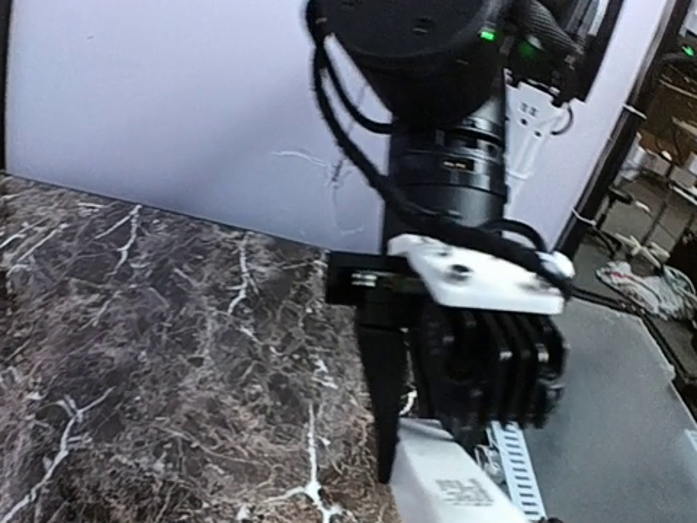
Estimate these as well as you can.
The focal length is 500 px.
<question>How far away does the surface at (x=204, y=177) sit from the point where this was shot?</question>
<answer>Maybe 771 mm.</answer>
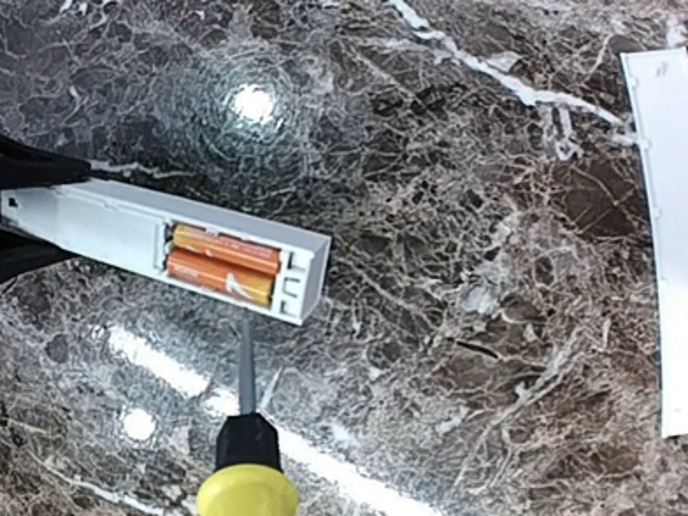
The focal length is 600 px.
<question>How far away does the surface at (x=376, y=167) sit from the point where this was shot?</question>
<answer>Maybe 245 mm.</answer>
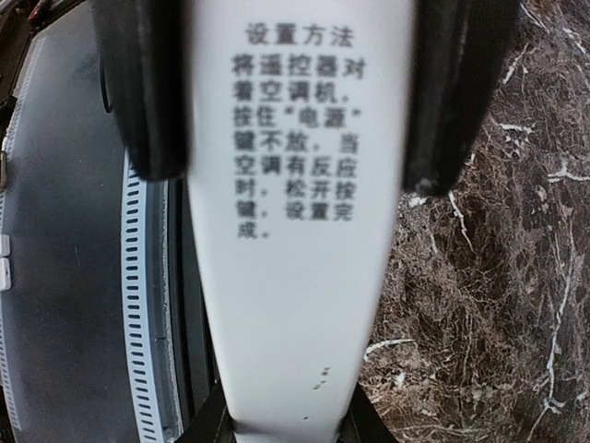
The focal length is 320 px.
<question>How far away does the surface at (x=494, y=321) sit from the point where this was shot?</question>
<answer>Maybe 236 mm.</answer>
